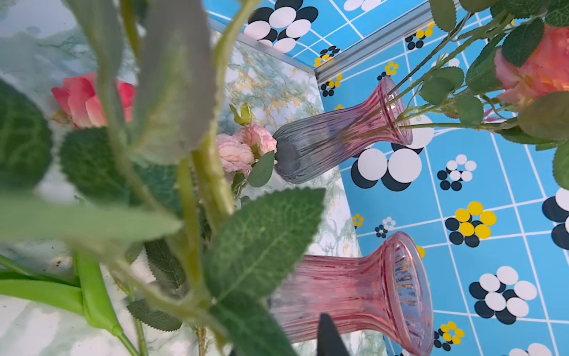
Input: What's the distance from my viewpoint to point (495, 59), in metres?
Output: 0.242
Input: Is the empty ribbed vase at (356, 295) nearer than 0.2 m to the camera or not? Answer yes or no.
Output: No
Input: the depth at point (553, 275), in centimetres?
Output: 55.1
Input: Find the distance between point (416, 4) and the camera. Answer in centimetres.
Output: 62.7
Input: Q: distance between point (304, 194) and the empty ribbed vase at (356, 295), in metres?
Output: 0.217
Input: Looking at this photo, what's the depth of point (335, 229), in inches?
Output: 24.7
